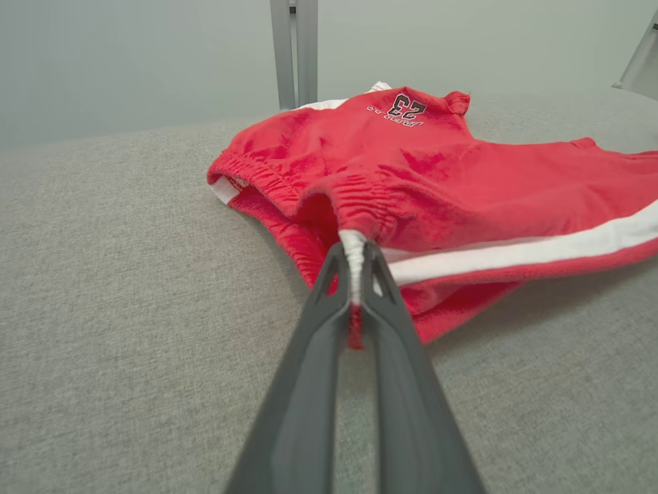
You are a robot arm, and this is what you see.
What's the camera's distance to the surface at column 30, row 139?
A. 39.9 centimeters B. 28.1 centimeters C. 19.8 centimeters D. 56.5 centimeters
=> D. 56.5 centimeters
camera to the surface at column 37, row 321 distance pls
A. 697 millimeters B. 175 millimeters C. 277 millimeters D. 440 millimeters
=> B. 175 millimeters
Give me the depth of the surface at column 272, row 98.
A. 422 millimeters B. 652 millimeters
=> B. 652 millimeters
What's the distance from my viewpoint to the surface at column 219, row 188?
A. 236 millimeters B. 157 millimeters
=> A. 236 millimeters
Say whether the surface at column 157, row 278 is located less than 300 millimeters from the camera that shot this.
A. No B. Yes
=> B. Yes
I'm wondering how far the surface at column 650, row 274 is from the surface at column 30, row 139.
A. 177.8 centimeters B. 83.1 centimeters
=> B. 83.1 centimeters
